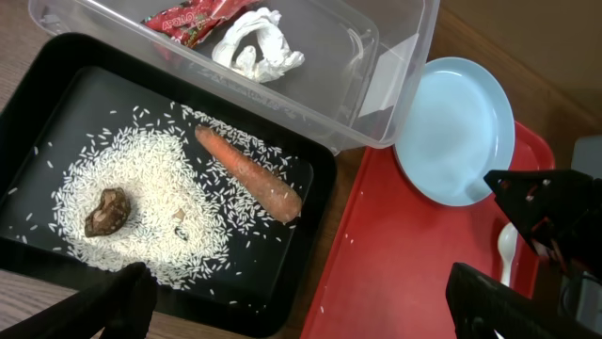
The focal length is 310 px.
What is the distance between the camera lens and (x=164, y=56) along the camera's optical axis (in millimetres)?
245

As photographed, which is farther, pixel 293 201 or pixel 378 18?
pixel 378 18

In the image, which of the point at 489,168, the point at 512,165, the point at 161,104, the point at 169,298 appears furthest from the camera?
the point at 512,165

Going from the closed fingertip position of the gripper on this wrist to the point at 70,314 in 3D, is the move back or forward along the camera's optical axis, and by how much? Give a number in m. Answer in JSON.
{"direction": "back", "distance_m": 0.032}

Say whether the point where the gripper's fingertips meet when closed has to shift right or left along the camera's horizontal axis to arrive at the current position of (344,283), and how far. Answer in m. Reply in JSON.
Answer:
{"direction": "right", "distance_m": 0.049}

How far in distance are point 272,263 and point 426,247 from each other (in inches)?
7.71

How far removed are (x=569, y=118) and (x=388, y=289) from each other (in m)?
0.433

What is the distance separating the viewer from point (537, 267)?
1.420 feet

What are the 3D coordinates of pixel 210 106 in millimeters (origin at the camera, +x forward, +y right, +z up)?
(299, -89, 62)

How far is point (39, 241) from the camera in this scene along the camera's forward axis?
25.6cm

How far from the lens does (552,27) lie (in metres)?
0.407

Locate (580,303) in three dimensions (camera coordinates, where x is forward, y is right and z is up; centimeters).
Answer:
(40.9, 37.8, -17.9)

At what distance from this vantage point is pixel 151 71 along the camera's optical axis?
271mm

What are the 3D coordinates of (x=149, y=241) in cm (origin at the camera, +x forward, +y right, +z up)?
(28.1, -14.1, -6.5)

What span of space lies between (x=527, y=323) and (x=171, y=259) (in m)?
0.285

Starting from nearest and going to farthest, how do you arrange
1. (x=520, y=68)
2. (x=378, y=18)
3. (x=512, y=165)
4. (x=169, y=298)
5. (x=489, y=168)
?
(x=169, y=298) → (x=378, y=18) → (x=489, y=168) → (x=512, y=165) → (x=520, y=68)

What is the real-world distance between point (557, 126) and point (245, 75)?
0.503 m

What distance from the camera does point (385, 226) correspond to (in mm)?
363

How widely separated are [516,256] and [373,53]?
1.129ft

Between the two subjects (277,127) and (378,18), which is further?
(378,18)

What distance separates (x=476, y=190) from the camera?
15.59 inches

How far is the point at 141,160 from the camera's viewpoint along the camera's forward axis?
0.286 meters

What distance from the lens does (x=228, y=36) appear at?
29.9 centimetres

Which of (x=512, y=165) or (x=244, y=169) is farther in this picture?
(x=512, y=165)

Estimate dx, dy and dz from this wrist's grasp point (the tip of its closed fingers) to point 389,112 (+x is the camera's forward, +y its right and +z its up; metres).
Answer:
(0.178, 0.080, 0.086)

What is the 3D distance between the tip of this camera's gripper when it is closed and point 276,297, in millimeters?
231

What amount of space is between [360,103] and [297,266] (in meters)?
0.191
